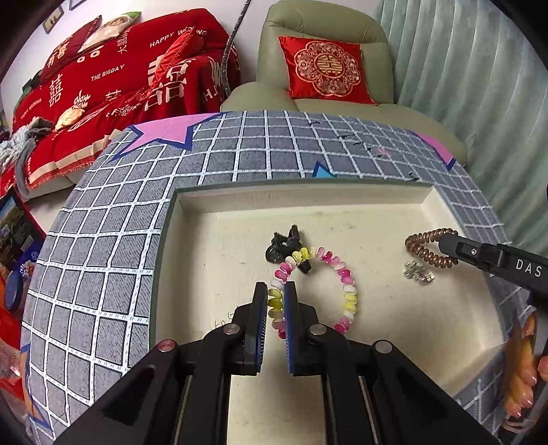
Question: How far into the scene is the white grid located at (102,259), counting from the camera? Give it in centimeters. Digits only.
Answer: 15.5

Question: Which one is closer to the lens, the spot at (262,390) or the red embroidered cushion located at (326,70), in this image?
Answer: spot at (262,390)

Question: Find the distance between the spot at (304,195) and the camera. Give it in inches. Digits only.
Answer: 7.7

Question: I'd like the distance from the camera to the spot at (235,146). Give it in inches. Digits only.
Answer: 10.7

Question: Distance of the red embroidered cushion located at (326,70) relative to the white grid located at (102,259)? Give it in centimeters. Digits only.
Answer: 100.1

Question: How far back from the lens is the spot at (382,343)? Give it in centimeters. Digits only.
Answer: 6.5

